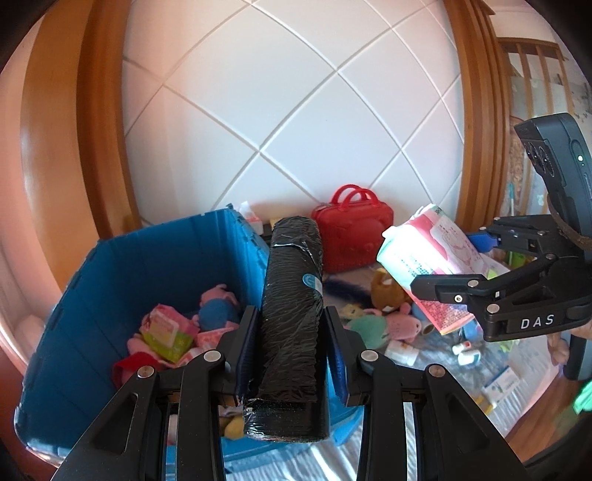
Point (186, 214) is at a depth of 0.711 m.
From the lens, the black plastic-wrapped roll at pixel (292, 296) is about 0.116 m away.
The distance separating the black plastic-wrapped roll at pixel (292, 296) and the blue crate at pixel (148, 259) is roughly 0.590 m.
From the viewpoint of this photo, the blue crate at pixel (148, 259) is 0.549 m away.
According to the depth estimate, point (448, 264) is 0.120 m from the camera.
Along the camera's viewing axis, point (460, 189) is 0.948 m out.
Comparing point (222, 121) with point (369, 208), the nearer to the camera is point (222, 121).
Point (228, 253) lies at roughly 0.627 m from the camera.
